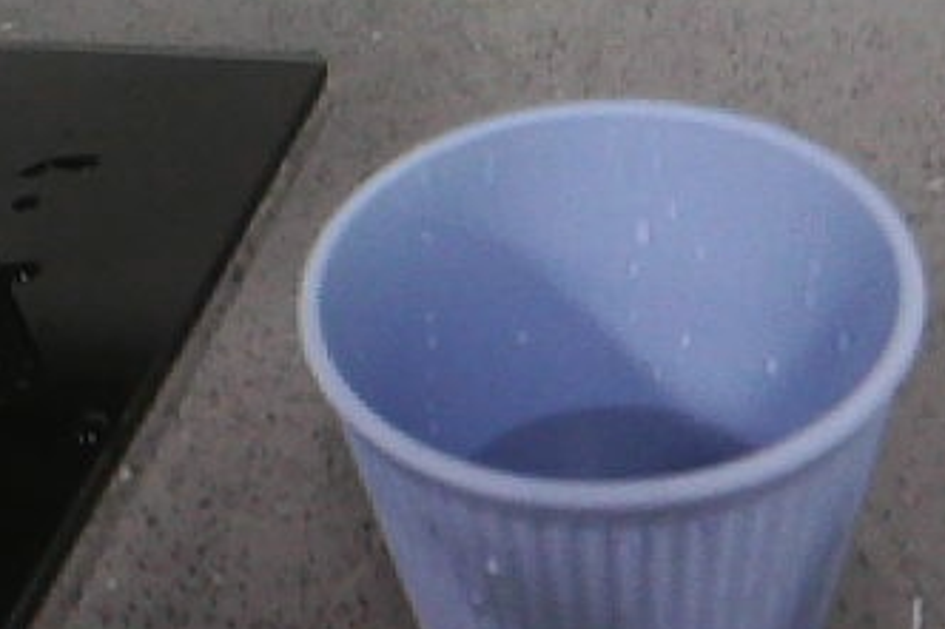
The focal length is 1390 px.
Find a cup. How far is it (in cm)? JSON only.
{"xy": [610, 334], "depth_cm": 23.9}
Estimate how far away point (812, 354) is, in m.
0.218
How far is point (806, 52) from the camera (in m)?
0.423
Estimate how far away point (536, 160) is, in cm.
22.3
